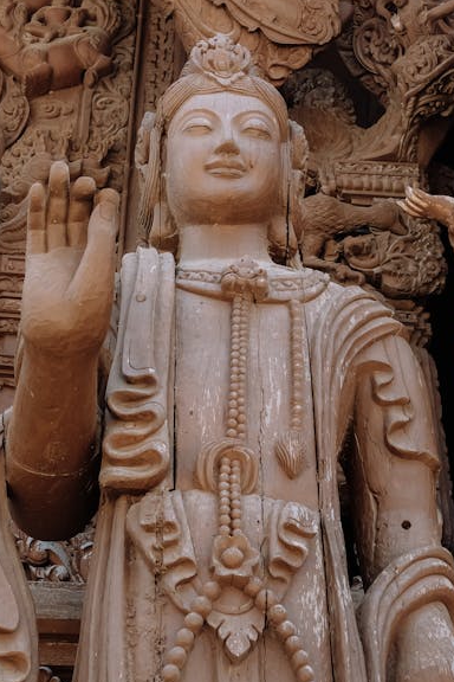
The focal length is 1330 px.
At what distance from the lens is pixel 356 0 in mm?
5459

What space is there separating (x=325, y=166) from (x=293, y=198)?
1.55 meters

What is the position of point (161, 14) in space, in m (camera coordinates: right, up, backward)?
(-0.28, 1.41, -5.73)

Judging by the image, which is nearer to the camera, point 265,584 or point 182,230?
point 265,584

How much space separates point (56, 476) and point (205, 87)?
123 cm

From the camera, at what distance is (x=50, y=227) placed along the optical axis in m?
2.90

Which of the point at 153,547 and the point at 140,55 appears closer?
the point at 153,547

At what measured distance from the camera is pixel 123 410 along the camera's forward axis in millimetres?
2957

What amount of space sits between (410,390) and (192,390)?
0.56m

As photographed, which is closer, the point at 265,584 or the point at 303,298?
the point at 265,584

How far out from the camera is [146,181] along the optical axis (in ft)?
12.2

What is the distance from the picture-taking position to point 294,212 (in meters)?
3.67

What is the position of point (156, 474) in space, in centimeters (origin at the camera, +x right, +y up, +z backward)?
(-15, -29, -288)

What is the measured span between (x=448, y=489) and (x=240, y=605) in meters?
2.03

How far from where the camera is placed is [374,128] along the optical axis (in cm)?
528

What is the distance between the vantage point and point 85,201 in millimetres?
2919

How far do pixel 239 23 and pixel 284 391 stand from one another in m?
2.26

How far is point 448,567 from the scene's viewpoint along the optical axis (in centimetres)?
298

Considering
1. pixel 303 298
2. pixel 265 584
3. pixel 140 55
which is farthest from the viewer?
pixel 140 55

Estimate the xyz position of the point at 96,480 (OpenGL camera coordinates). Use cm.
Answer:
(-30, -32, -303)

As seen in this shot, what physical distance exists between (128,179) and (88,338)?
8.47 ft

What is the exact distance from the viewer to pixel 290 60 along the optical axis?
4.99 m

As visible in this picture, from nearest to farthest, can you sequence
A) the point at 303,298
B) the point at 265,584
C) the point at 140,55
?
the point at 265,584, the point at 303,298, the point at 140,55
